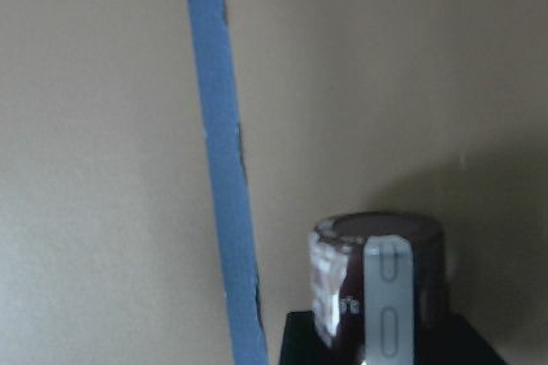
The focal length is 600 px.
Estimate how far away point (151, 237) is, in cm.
16.2
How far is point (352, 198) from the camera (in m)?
0.150
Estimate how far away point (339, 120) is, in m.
0.148
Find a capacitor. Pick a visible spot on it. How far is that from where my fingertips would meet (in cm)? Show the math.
Where the fingertips would meet: pixel (377, 349), depth ≈ 16.0 cm
Capacitor: pixel (381, 292), depth ≈ 11.9 cm
Forward = object depth - fingertip depth = 11.9 - 16.0 = -4.1 cm
Right of the fingertips ≈ -0.2 cm
Down from the fingertips ≈ -2.6 cm
Total distance = sqrt(forward^2 + right^2 + down^2) = sqrt((-4.1)^2 + (-0.2)^2 + (-2.6)^2) = 4.9 cm
